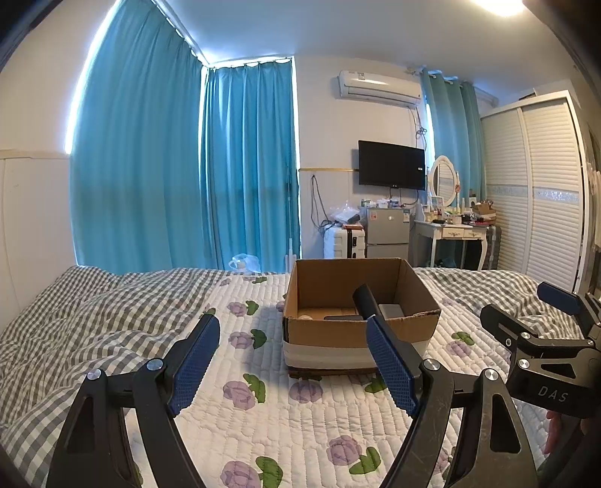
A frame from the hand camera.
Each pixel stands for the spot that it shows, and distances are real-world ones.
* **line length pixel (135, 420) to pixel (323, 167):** 2.21 m
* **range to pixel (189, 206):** 1.79 m
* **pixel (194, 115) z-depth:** 1.71 m
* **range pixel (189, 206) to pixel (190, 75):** 1.28 m
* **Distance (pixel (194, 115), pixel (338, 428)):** 2.33 m
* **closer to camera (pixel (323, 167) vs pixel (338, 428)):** Pixel (338, 428)
